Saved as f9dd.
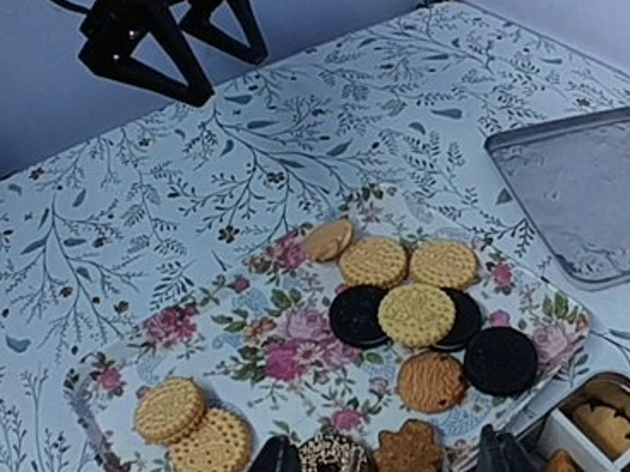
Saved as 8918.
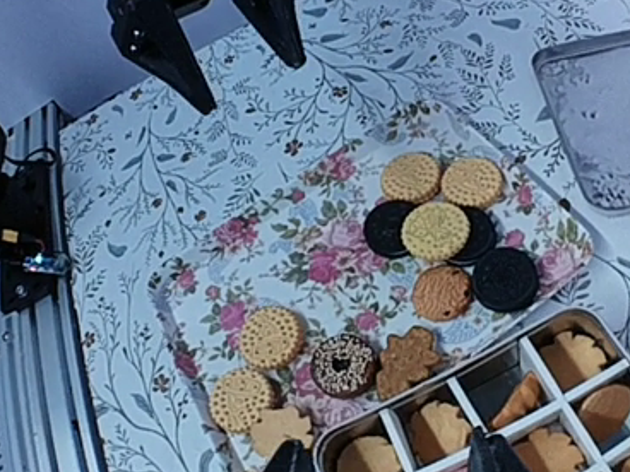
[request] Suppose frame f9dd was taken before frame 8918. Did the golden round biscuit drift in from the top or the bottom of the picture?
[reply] The bottom
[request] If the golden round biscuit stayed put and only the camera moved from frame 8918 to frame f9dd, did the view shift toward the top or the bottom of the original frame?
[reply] The top
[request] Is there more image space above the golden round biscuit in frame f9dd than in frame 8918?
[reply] Yes
